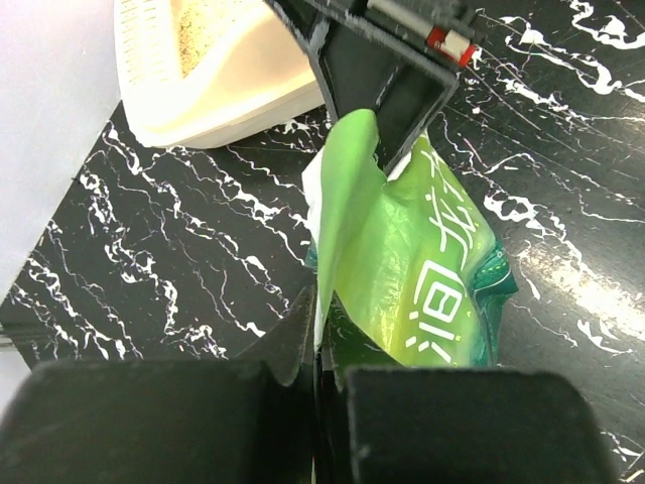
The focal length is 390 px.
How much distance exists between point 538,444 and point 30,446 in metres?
0.04

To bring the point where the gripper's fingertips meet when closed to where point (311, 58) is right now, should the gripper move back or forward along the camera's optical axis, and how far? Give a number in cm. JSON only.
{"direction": "forward", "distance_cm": 2.3}

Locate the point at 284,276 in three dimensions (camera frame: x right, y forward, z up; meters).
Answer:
(-0.042, 0.423, -0.033)

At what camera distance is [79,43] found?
1.605 feet

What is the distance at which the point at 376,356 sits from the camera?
85 mm

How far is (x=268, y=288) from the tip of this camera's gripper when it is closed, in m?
0.29

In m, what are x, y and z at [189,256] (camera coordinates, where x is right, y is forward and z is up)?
(-0.163, 0.476, -0.013)

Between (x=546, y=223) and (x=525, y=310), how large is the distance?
0.08m

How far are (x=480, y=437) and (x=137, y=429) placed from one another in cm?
2.7

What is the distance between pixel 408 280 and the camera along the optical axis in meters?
0.16

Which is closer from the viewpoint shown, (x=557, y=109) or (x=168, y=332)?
(x=557, y=109)

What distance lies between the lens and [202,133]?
39.0 centimetres

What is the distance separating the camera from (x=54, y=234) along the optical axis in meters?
0.58

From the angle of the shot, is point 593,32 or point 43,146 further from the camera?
point 43,146

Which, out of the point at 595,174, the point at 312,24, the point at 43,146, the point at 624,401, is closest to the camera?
the point at 312,24

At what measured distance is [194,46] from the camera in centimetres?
51.2

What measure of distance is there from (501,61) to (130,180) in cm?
47.1

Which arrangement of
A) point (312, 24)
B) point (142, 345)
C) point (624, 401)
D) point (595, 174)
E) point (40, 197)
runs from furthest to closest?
point (40, 197)
point (142, 345)
point (595, 174)
point (624, 401)
point (312, 24)

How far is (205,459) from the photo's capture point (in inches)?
1.14

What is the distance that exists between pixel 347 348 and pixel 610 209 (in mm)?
325

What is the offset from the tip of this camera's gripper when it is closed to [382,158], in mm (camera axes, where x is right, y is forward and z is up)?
(31, 48, 63)

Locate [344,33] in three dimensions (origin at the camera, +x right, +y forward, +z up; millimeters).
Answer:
(9, 170, 92)

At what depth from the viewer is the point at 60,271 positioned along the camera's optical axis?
0.57 meters

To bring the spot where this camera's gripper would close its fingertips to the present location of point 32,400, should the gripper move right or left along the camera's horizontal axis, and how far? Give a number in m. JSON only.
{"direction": "left", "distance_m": 0.022}

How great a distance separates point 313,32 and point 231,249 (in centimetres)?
32.1

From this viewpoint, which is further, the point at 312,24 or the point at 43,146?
the point at 43,146

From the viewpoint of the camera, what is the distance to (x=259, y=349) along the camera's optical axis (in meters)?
0.09
